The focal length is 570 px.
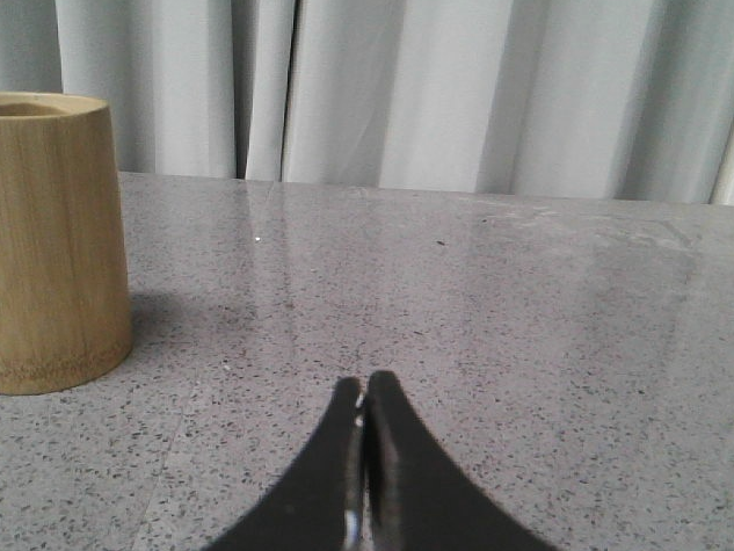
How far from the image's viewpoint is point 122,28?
2.047 feet

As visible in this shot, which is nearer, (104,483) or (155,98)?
(104,483)

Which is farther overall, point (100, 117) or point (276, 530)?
point (100, 117)

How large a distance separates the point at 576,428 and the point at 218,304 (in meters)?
0.223

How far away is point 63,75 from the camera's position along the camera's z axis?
2.032 feet

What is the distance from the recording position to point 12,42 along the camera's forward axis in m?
0.618

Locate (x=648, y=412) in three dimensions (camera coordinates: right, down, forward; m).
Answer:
(0.143, 0.070, 0.296)

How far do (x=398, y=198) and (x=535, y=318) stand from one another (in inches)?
11.24

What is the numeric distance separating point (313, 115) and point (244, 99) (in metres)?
0.082

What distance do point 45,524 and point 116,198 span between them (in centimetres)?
13.5

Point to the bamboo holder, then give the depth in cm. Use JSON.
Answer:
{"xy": [53, 241], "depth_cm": 24.3}

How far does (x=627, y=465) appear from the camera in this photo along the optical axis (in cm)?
25.7

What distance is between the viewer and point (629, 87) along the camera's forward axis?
65.3cm

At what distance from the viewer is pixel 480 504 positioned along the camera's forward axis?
70mm

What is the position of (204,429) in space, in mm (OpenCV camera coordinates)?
(-72, 68, 257)

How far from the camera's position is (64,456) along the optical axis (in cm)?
23.6

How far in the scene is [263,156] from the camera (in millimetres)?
659

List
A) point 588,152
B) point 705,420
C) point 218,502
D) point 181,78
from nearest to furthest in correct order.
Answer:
point 218,502, point 705,420, point 181,78, point 588,152
